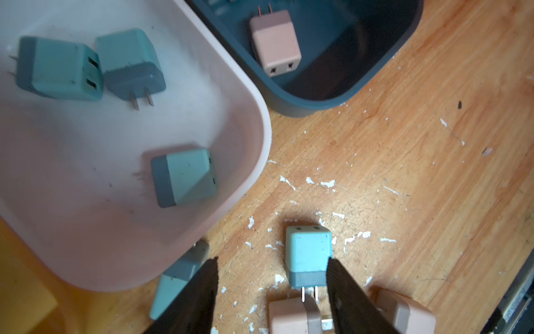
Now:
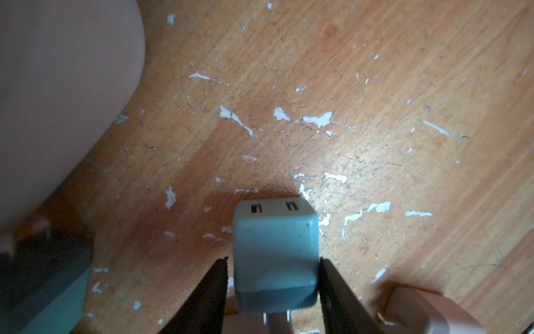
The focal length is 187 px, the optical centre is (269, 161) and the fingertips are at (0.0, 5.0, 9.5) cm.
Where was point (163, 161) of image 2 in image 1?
[250, 202]
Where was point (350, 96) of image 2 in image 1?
[344, 172]
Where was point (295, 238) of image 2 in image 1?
[320, 243]
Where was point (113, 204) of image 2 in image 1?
[222, 224]
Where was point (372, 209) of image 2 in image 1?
[360, 235]
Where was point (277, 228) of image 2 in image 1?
[311, 236]
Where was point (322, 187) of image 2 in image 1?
[331, 220]
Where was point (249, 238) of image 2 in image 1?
[297, 241]
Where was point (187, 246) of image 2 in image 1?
[256, 252]
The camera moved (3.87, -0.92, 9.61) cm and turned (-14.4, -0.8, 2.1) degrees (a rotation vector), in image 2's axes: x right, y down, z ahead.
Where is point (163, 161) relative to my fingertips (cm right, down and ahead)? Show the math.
In image 1: (250, 202)
Lens distortion: small
Without the rotation = (250, 202) rotated by (14.4, 0.8, -2.1) degrees = (254, 155)
Disparity in x = 254 - 163 = 91 px
Pixels from centre = 254 - 269 = -15 px
Depth = (focal length × move right - pixels from centre × move ahead) / disparity = (187 × 3.87 - (-15) × 9.61) / 91 = (723.69 - (-144.15)) / 91 = 867.84 / 91 = 9.5 cm
Right of the camera = (x - centre x) × depth / focal length = (163 - 269) × 9.5 / 187 = -5.4 cm
Down from the camera = (y - centre y) × depth / focal length = (161 - 161) × 9.5 / 187 = 0.0 cm
Offset = (right, down, depth) - fingertips = (-5.4, 0.0, 9.5) - (0.0, 5.0, 9.5) = (-5.4, -5.0, 0.0) cm
If I closed now, would that point be between the fingertips? no
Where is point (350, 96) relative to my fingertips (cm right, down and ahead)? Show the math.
In image 1: (344, 172)
Lens distortion: small, but non-square pixels can throw off triangulation
Depth by eye ≈ 10.3 cm
Right of the camera ≈ 4.4 cm
Down from the camera ≈ -3.3 cm
Offset = (right, down, depth) - fingertips = (4.4, -3.3, 10.3) - (0.0, 5.0, 9.5) = (4.4, -8.3, 0.8) cm
If I closed now, would that point be between the fingertips? no
